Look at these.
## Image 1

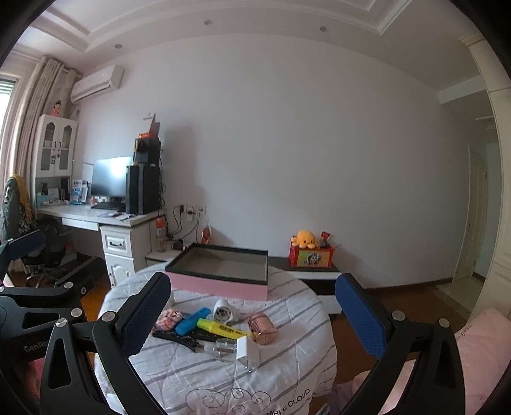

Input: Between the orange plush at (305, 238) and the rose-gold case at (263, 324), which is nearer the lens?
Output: rose-gold case
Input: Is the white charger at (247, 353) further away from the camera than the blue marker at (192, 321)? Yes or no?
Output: no
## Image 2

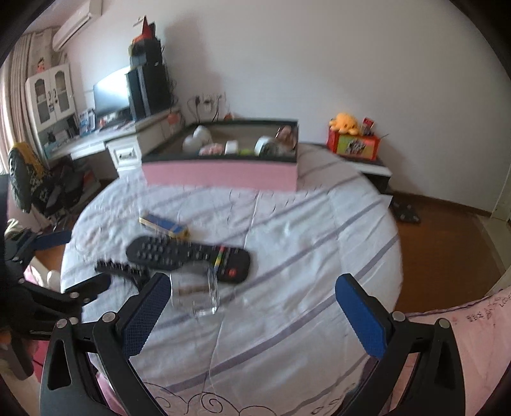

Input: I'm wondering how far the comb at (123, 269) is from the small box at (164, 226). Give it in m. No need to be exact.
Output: 0.08
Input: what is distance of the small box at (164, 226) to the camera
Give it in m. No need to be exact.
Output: 0.23
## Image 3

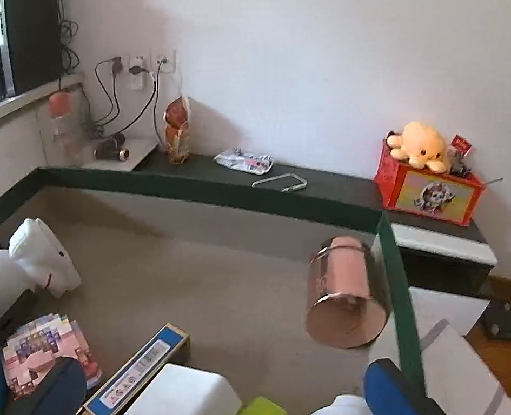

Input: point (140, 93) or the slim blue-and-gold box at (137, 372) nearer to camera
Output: slim blue-and-gold box at (137, 372)
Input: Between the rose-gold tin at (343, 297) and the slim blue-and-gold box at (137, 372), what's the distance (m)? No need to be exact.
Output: 0.11
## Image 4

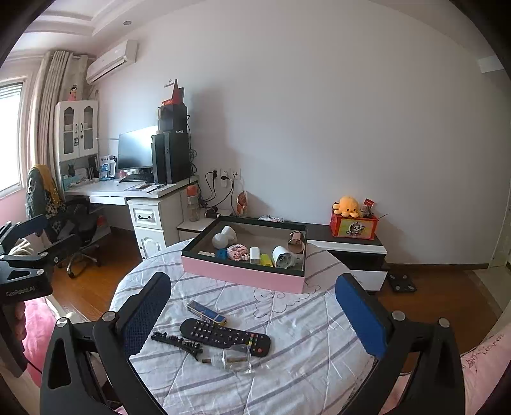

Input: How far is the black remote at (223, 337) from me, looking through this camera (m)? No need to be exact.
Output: 0.27
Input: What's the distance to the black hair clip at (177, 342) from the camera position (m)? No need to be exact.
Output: 0.25
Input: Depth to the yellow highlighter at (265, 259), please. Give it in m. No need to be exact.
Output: 0.47
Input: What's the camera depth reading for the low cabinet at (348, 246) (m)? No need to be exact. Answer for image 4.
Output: 1.15
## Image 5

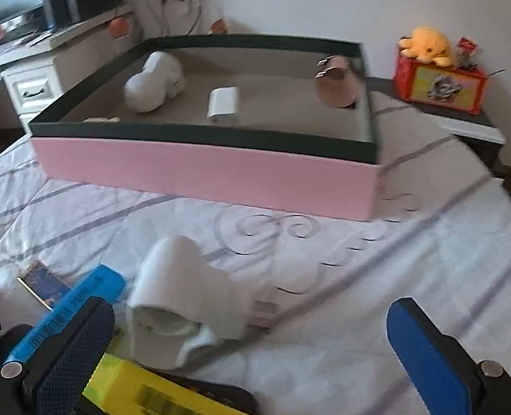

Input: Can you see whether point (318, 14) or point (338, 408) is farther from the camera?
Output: point (318, 14)
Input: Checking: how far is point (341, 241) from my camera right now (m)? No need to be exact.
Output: 0.20
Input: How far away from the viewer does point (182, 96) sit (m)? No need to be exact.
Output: 0.35
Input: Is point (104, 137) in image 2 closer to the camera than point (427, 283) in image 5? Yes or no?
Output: no
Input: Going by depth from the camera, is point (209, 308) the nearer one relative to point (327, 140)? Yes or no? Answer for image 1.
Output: yes
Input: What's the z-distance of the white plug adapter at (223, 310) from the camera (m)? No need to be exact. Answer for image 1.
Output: 0.38
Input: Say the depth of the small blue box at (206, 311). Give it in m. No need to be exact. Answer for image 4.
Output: 0.32
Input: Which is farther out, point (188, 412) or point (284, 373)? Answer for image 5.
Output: point (284, 373)
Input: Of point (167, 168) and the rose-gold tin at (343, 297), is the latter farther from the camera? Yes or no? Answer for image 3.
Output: no
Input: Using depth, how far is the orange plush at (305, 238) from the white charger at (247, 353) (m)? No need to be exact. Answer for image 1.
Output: 1.23
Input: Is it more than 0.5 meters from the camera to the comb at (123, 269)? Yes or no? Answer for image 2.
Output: no
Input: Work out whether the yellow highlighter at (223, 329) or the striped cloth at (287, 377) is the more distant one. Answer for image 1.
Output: yellow highlighter
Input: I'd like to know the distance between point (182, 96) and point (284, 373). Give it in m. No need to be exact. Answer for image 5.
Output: 0.31
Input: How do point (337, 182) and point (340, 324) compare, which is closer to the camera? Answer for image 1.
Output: point (340, 324)
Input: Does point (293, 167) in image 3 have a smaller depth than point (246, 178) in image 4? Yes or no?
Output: yes
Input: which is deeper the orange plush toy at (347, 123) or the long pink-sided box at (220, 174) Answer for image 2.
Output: orange plush toy
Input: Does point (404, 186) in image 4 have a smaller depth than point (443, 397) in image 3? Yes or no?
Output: no
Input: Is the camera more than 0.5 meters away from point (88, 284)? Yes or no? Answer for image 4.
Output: yes
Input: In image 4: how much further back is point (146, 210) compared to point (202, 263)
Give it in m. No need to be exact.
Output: 0.73
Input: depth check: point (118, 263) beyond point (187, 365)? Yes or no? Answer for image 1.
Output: yes
